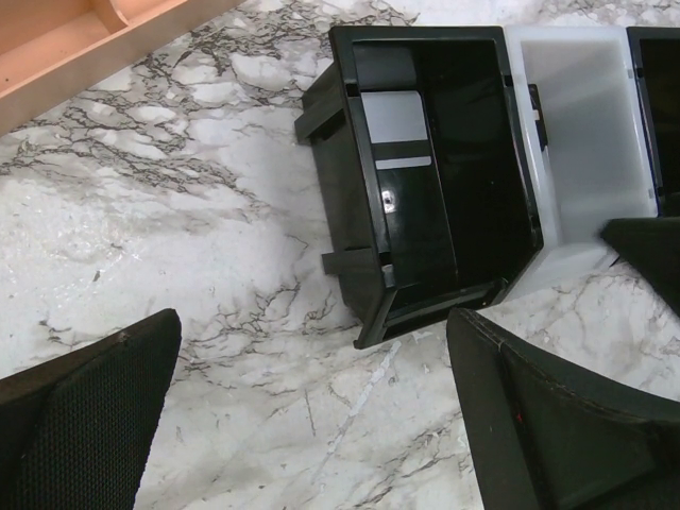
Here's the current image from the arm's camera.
What advance is still needed to bring the fingertips level with the peach file organiser located at (x=4, y=55)?
Options: 7.3cm | 15.0cm
-> 15.0cm
The black bin located at (x=408, y=122) sits on which side of the fingers, left or right?
Options: right | left
-> right
is the peach file organiser located at (x=4, y=55) left of the jaws
Options: Yes | No
-> Yes
